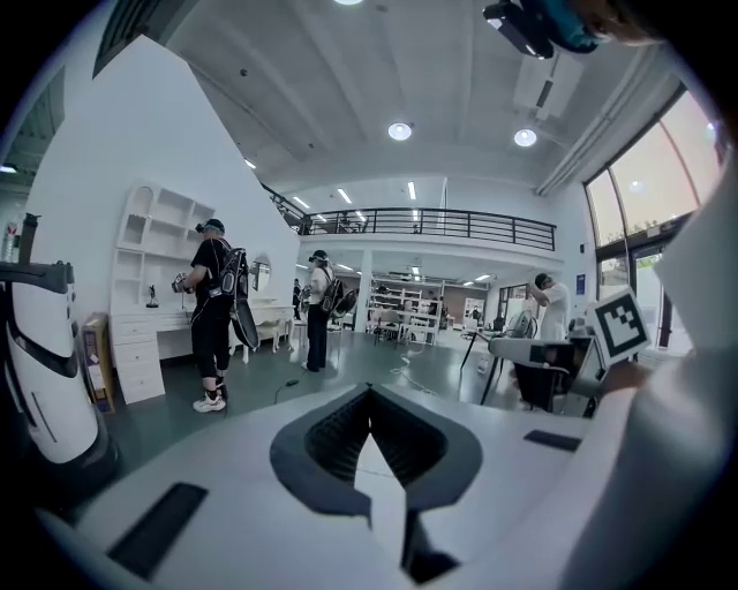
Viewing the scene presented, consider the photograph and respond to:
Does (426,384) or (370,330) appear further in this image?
(370,330)

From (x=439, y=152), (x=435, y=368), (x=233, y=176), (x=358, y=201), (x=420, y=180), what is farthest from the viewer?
(x=358, y=201)

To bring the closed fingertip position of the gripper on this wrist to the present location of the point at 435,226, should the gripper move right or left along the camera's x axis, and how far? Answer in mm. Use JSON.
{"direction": "right", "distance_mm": 2000}

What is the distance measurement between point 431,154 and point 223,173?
17.918 feet

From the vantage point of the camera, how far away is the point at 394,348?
3.882 meters

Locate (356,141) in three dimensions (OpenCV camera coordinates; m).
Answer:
(-0.352, -5.234, 4.649)

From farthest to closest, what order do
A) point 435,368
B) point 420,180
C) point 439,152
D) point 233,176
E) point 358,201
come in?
point 358,201 > point 420,180 > point 439,152 > point 435,368 > point 233,176

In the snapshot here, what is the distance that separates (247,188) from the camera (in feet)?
6.639

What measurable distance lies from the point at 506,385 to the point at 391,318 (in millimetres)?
2790

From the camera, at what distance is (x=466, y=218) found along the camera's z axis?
4184mm

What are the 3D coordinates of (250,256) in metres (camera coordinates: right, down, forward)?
(-1.777, -0.626, 2.328)

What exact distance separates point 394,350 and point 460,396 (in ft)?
6.172

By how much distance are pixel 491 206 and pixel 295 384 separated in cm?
654.0

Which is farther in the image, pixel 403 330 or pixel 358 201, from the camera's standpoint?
pixel 358 201

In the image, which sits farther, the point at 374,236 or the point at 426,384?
the point at 374,236

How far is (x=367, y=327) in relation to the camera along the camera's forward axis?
17.290 feet

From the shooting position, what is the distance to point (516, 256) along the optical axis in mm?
3605

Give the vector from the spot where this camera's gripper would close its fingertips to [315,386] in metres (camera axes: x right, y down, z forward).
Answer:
(-0.613, 0.988, 1.740)

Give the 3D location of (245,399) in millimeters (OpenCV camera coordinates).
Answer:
(-1165, 974, 1313)

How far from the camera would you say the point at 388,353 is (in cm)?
346.5

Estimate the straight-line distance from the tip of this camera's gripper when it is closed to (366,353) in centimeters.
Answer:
340.3

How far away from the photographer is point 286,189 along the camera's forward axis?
20.312 feet

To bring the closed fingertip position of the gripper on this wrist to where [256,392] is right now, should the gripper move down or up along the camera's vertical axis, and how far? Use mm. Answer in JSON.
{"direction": "down", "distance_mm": 926}

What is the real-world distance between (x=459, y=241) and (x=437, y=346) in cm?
284.8

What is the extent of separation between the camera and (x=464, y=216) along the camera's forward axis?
169.94 inches

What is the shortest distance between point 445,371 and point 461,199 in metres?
5.049

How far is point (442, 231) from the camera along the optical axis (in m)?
4.680
